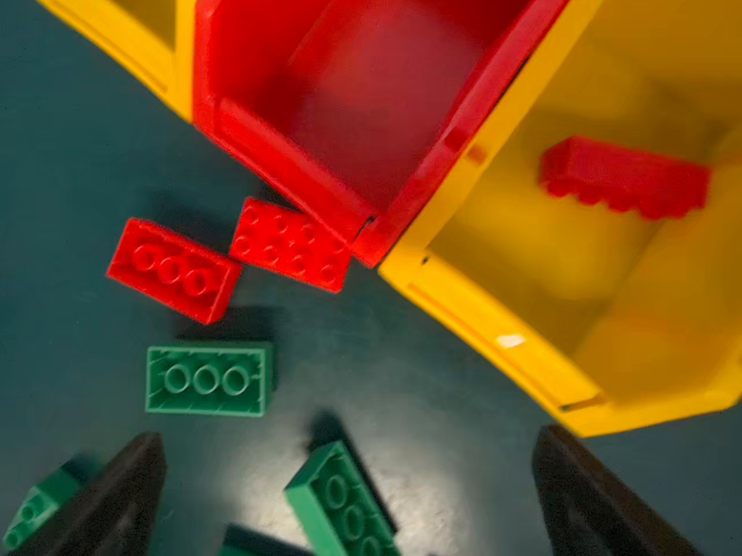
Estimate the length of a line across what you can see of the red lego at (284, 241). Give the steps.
Physical size ≈ 6.3 cm
Opposite edges: (238, 225), (348, 264)
Size in pixels = √((348 − 238)² + (264 − 225)²) = 117 px
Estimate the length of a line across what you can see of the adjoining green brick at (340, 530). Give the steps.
Physical size ≈ 3.9 cm
Opposite edges: (312, 546), (380, 509)
Size in pixels = √((380 − 312)² + (546 − 509)²) = 77 px
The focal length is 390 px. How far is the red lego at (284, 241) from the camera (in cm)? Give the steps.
Distance from the camera = focal length × physical size ÷ size in pixels = 390 × 6.3 ÷ 117 = 21.0 cm
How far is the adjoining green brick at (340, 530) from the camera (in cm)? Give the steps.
Distance from the camera = focal length × physical size ÷ size in pixels = 390 × 3.9 ÷ 77 = 19.8 cm
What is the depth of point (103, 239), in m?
0.241
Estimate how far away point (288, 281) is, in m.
0.231
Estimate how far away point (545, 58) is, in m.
0.146
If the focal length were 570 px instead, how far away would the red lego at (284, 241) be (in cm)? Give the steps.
Distance from the camera = focal length × physical size ÷ size in pixels = 570 × 6.3 ÷ 117 = 30.7 cm
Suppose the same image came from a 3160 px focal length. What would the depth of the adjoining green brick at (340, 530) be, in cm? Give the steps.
Distance from the camera = focal length × physical size ÷ size in pixels = 3160 × 3.9 ÷ 77 = 160.1 cm
